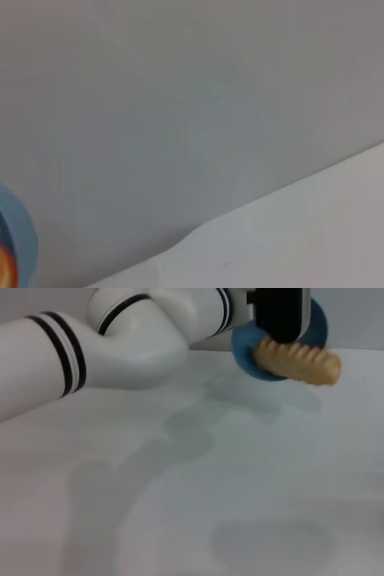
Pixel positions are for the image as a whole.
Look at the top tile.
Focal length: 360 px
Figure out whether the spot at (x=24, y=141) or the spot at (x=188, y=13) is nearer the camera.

spot at (x=188, y=13)

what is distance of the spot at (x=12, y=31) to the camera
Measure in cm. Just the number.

39.6

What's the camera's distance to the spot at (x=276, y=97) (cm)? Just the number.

42.5

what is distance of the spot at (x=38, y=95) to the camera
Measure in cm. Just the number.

42.9

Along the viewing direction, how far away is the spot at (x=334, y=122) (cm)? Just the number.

43.3

